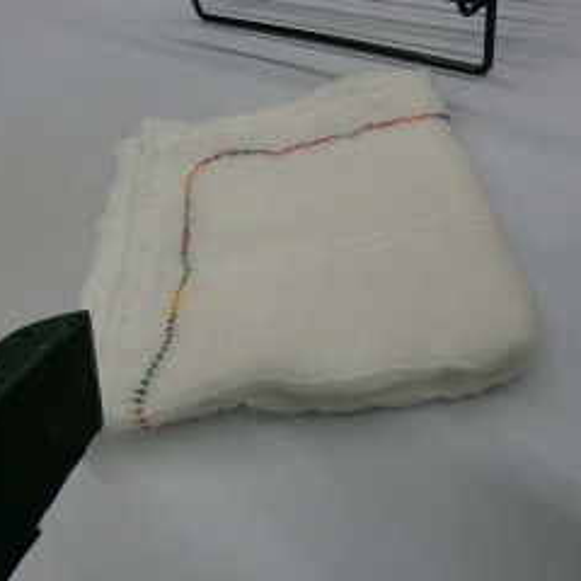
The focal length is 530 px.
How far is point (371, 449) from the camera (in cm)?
13.8
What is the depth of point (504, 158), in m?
0.196
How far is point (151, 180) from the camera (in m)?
0.236
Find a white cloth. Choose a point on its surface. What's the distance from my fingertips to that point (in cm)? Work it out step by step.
Where the fingertips would meet: pixel (345, 320), depth ≈ 11.2 cm
White cloth: pixel (337, 303), depth ≈ 17.0 cm
Forward = object depth − fingertip depth = 17.0 − 11.2 = 5.8 cm
Right of the fingertips ≈ 0.2 cm
Down from the fingertips ≈ -0.2 cm
Total distance = √(forward² + right² + down²) = √(5.8² + 0.2² + (-0.2)²) = 5.8 cm
